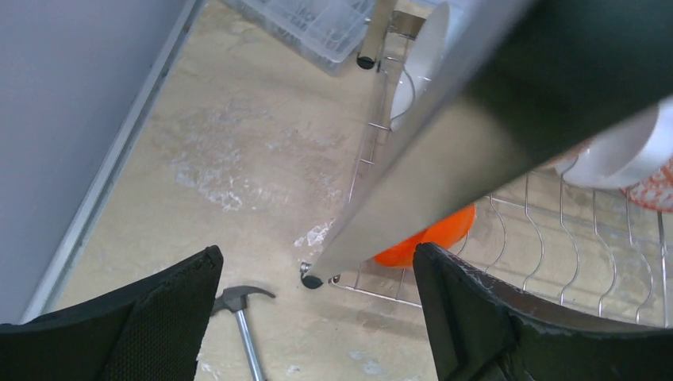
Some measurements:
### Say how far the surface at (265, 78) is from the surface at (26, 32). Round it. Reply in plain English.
The surface at (265, 78) and the surface at (26, 32) are 20 centimeters apart.

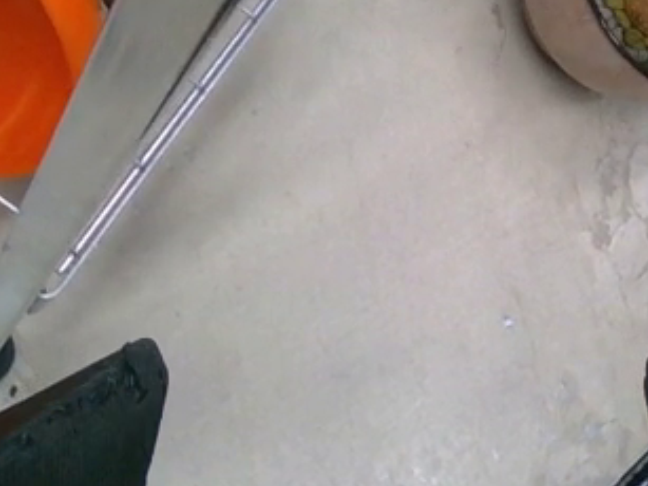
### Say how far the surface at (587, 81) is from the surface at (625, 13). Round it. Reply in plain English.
The surface at (587, 81) and the surface at (625, 13) are 5 centimeters apart.

